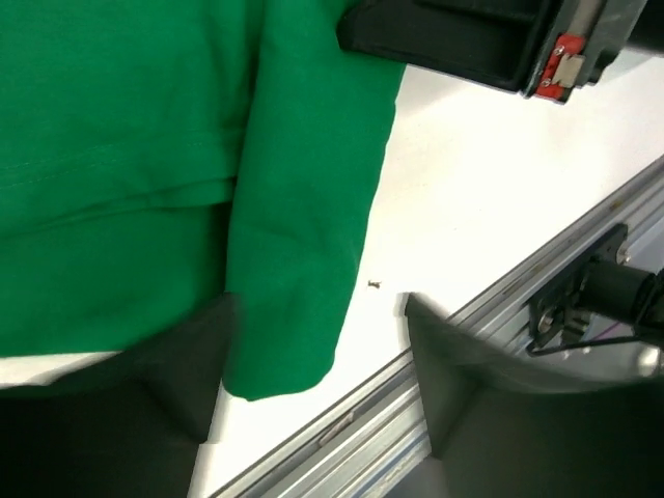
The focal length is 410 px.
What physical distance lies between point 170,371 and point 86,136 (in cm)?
10.8

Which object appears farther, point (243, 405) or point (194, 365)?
point (243, 405)

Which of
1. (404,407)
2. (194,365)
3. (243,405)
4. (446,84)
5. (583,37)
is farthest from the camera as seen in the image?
(404,407)

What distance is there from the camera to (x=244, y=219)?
181mm

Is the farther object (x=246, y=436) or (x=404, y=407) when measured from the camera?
(x=404, y=407)

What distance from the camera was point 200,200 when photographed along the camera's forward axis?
0.177 meters

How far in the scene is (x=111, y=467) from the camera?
6.8 centimetres

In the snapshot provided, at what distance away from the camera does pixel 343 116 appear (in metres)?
0.188

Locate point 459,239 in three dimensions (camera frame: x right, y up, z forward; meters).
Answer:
(0.097, 0.012, 0.316)

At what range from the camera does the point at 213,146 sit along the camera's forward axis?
0.175 m

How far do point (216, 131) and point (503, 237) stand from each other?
269 mm

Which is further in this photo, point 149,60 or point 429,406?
point 149,60

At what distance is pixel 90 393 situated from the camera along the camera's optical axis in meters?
0.061

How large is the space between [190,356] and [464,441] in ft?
0.217

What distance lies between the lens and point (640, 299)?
0.402 m

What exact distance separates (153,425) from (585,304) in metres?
0.488

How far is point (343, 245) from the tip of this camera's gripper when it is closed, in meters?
0.065

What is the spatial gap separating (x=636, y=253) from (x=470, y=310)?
0.362 metres

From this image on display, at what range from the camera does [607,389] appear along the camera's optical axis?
1.61 inches

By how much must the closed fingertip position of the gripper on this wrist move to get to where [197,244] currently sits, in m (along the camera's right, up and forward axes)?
(-0.057, 0.021, 0.037)

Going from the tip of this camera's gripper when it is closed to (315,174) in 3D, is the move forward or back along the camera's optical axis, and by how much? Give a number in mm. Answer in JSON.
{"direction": "forward", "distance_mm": 39}

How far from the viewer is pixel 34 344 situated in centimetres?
16.0

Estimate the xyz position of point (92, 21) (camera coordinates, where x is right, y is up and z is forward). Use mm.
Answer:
(-84, 81, 140)

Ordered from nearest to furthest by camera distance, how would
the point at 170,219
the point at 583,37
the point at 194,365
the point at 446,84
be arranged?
the point at 194,365 → the point at 583,37 → the point at 170,219 → the point at 446,84

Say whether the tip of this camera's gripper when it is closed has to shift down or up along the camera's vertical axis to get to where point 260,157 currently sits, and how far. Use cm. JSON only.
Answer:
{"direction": "up", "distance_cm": 5.8}

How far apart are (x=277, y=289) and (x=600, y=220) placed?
43.6cm

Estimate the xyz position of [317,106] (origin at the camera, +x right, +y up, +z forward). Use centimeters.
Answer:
(-0.7, 6.6, 17.9)
